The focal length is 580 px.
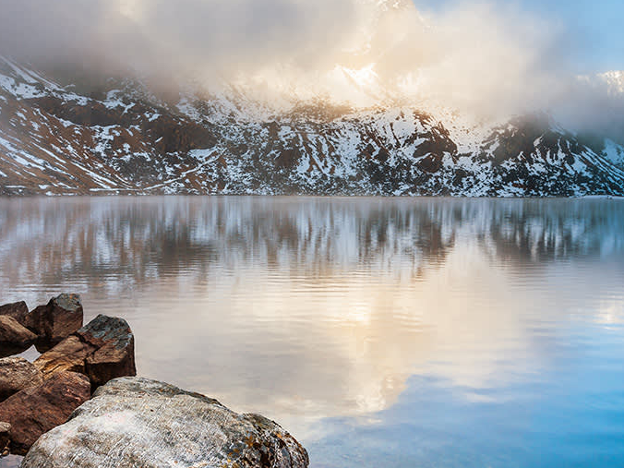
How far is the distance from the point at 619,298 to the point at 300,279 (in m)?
18.5

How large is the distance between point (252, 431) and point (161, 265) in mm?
35693

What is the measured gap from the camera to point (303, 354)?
2039 cm

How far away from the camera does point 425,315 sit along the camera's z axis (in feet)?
90.1

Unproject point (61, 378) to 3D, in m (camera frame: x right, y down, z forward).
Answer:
(-5.75, 3.30, 13.18)

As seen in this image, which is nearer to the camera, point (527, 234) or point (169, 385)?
point (169, 385)

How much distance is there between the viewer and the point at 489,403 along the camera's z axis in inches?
633

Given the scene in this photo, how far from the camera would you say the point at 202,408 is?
28.7ft

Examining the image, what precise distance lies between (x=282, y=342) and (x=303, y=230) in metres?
56.1

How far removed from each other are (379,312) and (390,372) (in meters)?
9.19

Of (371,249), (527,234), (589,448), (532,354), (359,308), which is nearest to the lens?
(589,448)

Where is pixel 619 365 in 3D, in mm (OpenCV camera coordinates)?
(10585, 4515, 20155)

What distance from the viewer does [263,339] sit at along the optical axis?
22.4 meters

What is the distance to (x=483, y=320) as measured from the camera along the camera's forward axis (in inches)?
1043

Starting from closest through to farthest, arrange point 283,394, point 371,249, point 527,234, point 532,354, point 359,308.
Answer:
1. point 283,394
2. point 532,354
3. point 359,308
4. point 371,249
5. point 527,234

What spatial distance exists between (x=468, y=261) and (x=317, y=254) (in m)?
12.7

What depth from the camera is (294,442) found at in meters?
8.97

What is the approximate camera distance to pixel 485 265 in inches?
1787

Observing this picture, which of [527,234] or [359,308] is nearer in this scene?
[359,308]

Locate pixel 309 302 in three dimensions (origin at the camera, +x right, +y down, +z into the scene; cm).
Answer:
(-13, 352, 2974)

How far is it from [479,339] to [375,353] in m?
5.01

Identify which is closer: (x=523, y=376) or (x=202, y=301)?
(x=523, y=376)

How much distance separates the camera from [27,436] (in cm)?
1188
